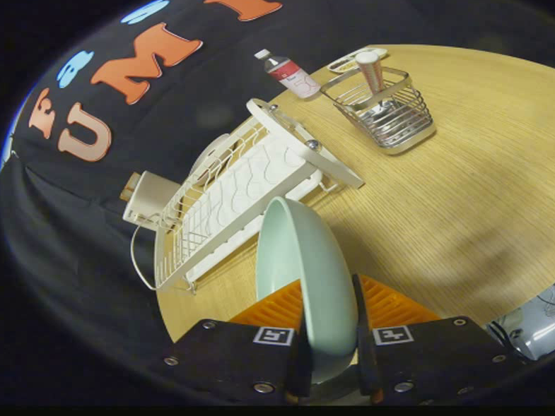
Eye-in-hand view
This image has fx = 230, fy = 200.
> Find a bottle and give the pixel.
x=290, y=75
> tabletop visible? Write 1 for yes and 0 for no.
1
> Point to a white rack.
x=235, y=193
